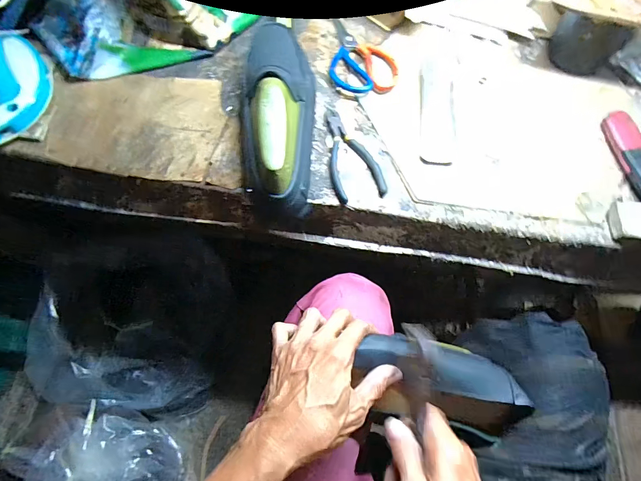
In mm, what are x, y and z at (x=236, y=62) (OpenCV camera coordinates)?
(-132, -278, 540)

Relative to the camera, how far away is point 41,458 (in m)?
0.487

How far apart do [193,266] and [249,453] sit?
1.985ft

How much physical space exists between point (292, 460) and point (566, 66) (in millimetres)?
696

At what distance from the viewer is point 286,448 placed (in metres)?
0.281

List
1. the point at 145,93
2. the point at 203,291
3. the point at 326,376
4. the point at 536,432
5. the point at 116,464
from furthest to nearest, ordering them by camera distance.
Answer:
the point at 203,291 > the point at 116,464 > the point at 145,93 > the point at 536,432 > the point at 326,376

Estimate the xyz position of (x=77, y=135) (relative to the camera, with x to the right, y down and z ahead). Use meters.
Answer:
(-0.334, -0.144, 0.473)

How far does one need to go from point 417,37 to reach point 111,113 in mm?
491

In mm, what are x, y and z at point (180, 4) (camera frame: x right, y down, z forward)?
(-191, -322, 472)

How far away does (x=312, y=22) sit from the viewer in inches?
22.81

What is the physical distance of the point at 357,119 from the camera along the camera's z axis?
50.8cm

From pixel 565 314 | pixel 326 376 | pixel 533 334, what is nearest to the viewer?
pixel 326 376

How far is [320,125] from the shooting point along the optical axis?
0.506 m

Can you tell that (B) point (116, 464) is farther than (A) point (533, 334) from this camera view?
Yes

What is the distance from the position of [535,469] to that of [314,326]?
27.4 centimetres

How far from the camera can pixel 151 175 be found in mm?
454

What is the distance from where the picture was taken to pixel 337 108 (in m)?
0.513

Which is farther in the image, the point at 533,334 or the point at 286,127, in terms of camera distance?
the point at 533,334

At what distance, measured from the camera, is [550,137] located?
1.660 feet

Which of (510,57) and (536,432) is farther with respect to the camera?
(510,57)

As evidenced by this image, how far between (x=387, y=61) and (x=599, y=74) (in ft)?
1.135

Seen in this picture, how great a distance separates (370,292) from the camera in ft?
1.594

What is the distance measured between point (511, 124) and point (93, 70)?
0.606 meters
